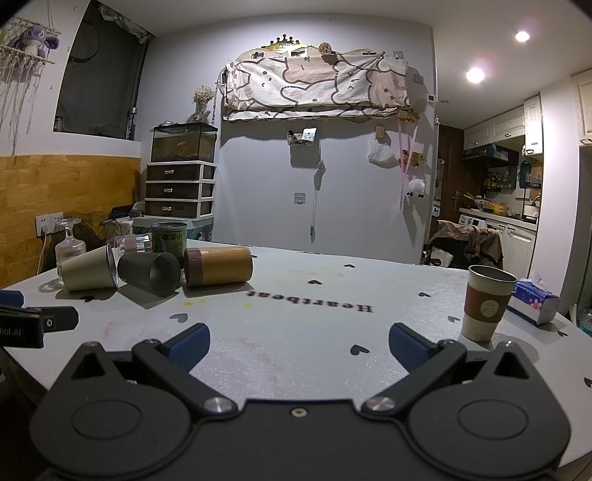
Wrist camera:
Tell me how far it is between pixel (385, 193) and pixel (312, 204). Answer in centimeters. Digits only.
36.0
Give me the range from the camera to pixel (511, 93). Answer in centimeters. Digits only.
147.7
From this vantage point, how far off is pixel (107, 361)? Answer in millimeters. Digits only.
65
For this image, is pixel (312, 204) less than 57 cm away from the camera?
no
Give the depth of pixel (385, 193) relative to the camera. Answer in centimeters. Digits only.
128.8
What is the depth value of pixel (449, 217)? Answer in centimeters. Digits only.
308.5
